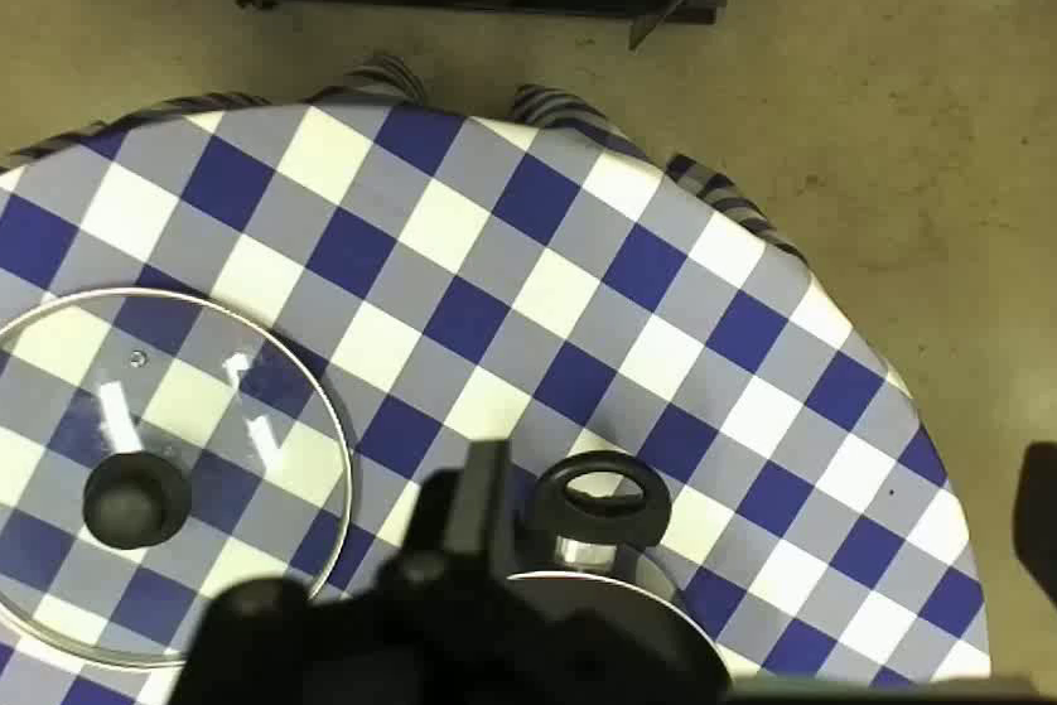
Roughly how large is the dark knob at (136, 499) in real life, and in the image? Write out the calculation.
True span ≈ 5.4 cm
Endpoints: (136, 453), (136, 547)
Apparent span = 547 − 453 = 94 px
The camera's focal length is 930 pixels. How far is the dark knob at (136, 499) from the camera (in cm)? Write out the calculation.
Distance from the camera = focal length × true span ÷ apparent span = 930 × 5.4 ÷ 94 = 53.4 cm
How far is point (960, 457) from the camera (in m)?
1.504
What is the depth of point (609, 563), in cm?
52.7
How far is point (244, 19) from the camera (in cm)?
121.9
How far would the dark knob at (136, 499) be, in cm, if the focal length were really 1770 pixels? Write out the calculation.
Distance from the camera = focal length × true span ÷ apparent span = 1770 × 5.4 ÷ 94 = 101.7 cm
